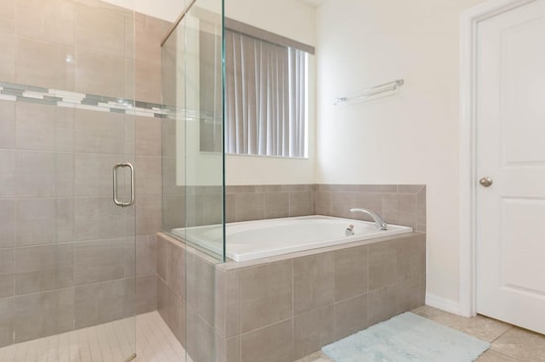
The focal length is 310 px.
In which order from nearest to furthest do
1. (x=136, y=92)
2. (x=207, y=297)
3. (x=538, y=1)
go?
1. (x=207, y=297)
2. (x=538, y=1)
3. (x=136, y=92)

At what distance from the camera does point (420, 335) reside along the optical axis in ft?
5.53

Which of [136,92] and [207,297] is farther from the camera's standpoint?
[136,92]

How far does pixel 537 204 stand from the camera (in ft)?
5.74

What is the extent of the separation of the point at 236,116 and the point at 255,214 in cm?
87

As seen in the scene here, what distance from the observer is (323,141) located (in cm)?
306

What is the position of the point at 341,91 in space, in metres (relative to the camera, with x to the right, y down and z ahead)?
(0.63, -0.81, 2.83)

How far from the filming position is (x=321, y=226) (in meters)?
2.69

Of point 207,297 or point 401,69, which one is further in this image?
point 401,69

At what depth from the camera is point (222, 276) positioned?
50.7 inches

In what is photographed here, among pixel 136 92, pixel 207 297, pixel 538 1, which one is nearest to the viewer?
pixel 207 297

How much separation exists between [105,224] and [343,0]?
2.73 metres

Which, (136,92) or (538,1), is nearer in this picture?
(538,1)

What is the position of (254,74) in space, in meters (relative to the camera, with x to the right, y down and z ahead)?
(-0.16, -0.95, 2.77)

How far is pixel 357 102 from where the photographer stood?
2.69 metres

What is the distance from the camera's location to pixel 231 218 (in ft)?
8.39

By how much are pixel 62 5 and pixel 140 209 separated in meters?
1.35

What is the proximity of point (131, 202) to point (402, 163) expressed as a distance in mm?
1945

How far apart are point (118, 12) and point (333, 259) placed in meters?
2.06

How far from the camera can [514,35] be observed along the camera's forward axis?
184cm

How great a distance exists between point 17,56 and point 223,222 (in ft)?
4.94

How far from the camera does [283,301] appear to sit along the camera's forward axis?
142cm

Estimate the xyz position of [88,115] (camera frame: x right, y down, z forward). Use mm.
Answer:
(-1121, -398, 1866)
